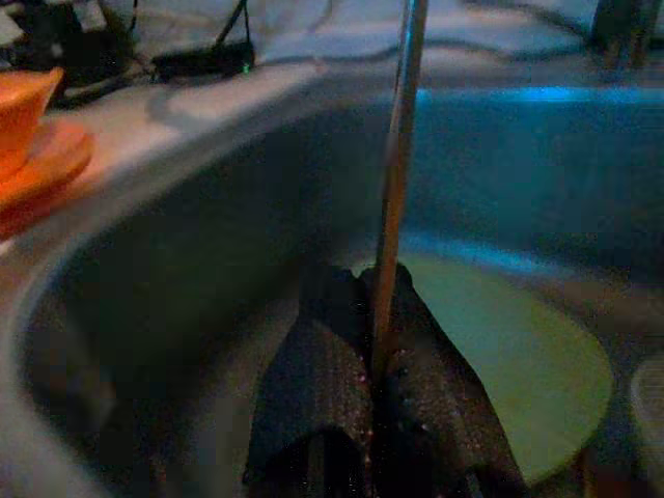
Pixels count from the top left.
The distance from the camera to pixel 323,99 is 0.37 m.
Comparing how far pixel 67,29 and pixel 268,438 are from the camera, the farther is pixel 67,29.
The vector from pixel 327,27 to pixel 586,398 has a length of 0.43 m.
